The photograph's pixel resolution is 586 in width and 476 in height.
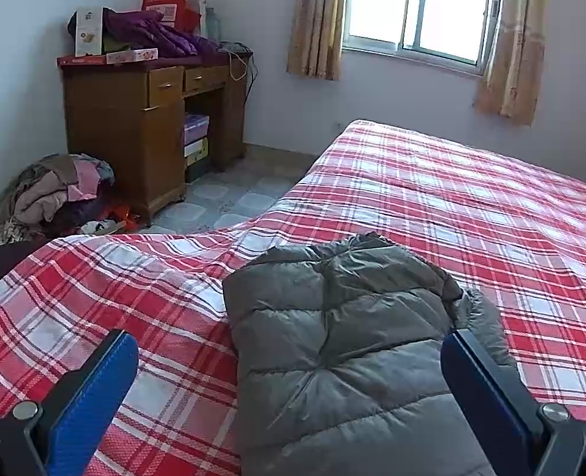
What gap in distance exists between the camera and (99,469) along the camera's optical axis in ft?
0.778

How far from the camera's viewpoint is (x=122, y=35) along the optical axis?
1.439 meters

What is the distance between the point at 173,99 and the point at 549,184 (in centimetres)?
172.8

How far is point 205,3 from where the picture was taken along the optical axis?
6.674ft

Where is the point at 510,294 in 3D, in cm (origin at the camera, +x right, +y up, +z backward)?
(36.5, -9.7, -53.5)

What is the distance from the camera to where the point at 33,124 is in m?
1.423

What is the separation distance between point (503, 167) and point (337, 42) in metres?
1.393

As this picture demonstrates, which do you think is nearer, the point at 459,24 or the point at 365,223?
the point at 365,223

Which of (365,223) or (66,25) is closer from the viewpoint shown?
(365,223)

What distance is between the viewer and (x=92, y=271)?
45.9 centimetres

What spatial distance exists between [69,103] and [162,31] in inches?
24.21

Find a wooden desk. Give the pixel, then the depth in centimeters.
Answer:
(147,126), 152.1 centimeters

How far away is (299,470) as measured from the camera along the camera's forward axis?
6.91 inches

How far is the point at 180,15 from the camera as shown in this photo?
6.245 feet

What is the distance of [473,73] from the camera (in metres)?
2.009

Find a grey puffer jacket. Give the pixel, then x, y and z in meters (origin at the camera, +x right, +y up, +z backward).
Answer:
[344, 388], at (0.032, -0.094, -0.215)

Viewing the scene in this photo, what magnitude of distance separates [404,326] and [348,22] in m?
2.454

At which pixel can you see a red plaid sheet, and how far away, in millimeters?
(493, 221), 783 millimeters

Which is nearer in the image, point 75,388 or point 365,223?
point 75,388

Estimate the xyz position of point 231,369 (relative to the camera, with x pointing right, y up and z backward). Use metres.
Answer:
(-0.063, -0.134, -0.357)
